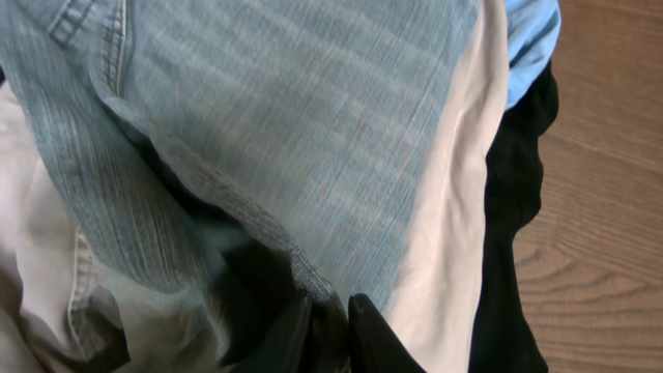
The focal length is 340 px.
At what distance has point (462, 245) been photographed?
198mm

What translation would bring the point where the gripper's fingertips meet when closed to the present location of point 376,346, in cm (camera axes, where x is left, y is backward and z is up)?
(-0.9, 3.2, 0.4)

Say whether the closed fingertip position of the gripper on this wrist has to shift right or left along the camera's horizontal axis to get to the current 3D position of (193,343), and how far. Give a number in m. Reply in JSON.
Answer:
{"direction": "left", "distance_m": 0.058}

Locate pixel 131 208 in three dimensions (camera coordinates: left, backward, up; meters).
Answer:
(0.082, -0.136, -0.009)

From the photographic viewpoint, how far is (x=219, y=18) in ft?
0.599

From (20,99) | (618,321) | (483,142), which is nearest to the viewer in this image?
(20,99)

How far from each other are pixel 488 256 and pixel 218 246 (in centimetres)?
18.3

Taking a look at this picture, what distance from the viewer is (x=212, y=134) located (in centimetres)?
17.2

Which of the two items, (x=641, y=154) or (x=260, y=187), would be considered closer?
(x=260, y=187)

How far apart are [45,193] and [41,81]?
0.166ft

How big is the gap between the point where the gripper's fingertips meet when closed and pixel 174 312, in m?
0.081

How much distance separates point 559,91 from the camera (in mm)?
271

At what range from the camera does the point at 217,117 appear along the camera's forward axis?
174 mm

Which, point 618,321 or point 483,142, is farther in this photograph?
point 618,321

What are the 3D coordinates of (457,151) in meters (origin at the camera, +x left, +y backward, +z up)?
(-0.076, -0.205, 0.022)

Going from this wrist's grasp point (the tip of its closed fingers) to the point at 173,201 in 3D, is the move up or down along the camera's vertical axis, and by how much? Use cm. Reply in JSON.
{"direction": "up", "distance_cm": 2.8}

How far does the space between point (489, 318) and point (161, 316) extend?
20.5 cm

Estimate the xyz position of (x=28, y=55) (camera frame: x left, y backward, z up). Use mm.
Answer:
(138, -151, 60)

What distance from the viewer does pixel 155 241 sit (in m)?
0.135

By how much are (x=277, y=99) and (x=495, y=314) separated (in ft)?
0.669

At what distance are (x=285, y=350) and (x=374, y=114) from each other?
0.144 m

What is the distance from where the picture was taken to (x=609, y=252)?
263 mm

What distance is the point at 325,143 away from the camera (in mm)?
177

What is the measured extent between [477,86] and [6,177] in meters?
0.259

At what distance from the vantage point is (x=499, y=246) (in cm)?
24.0

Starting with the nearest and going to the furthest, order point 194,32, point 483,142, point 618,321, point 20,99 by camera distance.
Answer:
point 20,99, point 194,32, point 483,142, point 618,321

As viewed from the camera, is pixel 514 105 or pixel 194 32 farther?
pixel 514 105
